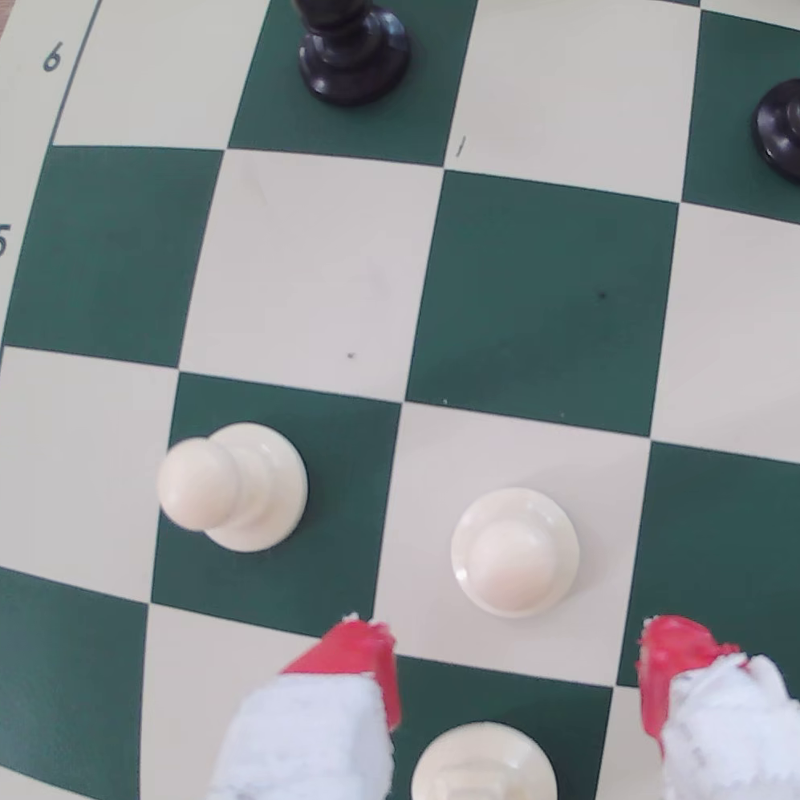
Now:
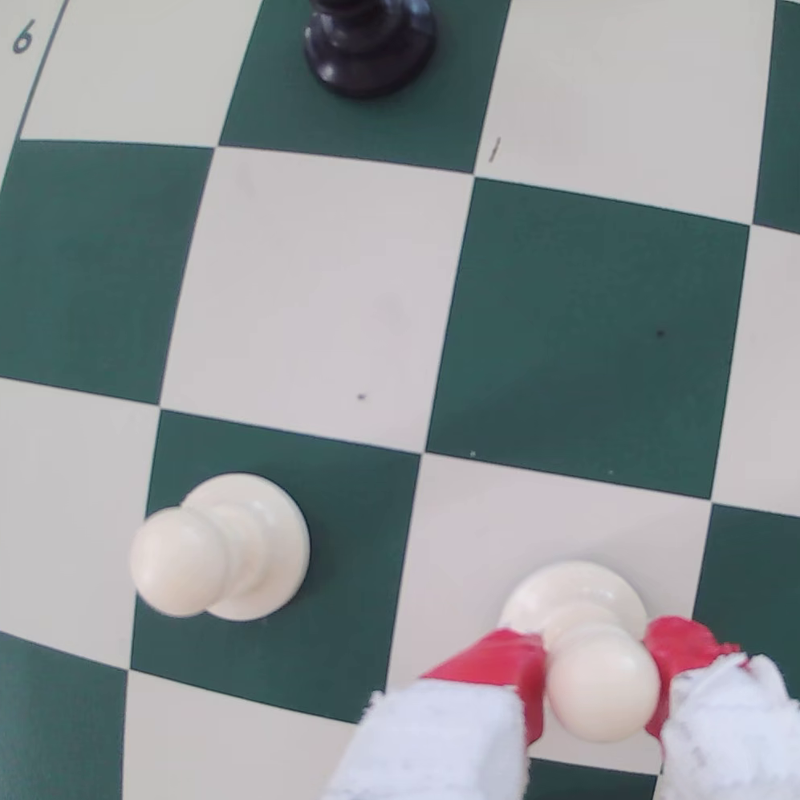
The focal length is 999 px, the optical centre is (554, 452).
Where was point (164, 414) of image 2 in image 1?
[182, 376]
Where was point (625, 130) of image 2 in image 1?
[571, 127]
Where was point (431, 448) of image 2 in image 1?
[410, 397]
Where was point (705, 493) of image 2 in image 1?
[645, 432]
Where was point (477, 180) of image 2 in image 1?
[446, 172]
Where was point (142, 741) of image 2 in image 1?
[159, 666]
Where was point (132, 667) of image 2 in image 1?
[153, 600]
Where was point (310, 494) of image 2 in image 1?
[307, 440]
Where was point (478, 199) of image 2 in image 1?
[447, 188]
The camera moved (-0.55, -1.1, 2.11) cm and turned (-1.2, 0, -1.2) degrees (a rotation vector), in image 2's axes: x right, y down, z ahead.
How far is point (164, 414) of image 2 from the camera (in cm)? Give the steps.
Match in image 1: (182, 376)
Lens distortion: too large to triangulate
Depth ≈ 12.3 cm
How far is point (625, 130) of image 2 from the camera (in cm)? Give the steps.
Match in image 1: (571, 127)
Lens distortion: too large to triangulate
Depth ≈ 12.5 cm
